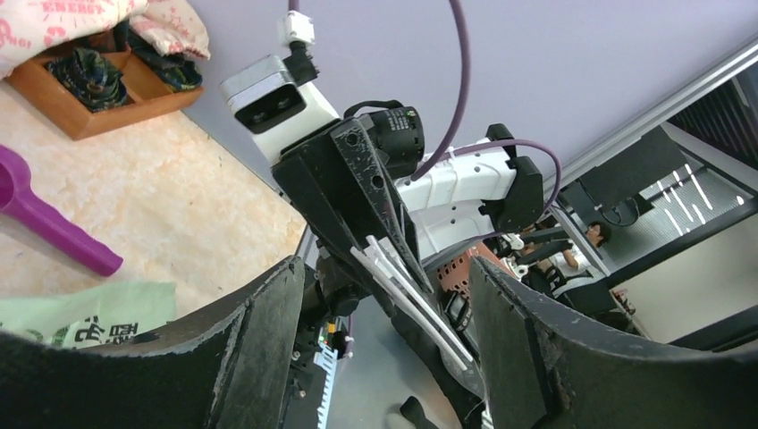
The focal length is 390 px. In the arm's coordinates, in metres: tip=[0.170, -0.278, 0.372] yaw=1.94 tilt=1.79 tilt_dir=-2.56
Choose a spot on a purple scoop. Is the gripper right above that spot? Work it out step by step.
Purple scoop: pixel (22, 206)
Where the gripper would land: below the picture
Error right in the picture ≈ -0.189 m
Error up in the picture ≈ 0.203 m
Picture right, in the arm's axes = (cos(yaw), sin(yaw)) = (cos(1.94), sin(1.94)) = (-0.361, 0.933)
Picture up, in the arm's axes = (-sin(yaw), cos(yaw)) = (-0.933, -0.361)
Move = error right * picture right + error up * picture up = -0.189 * (-0.361, 0.933) + 0.203 * (-0.933, -0.361) = (-0.121, -0.250) m
Target = tip + move = (0.170, -0.278) + (-0.121, -0.250) = (0.049, -0.528) m
Distance to move = sqrt((-0.121)^2 + (-0.250)^2) = 0.278 m
Lined up (within 0.02 m)? 0.278 >= 0.02, so no
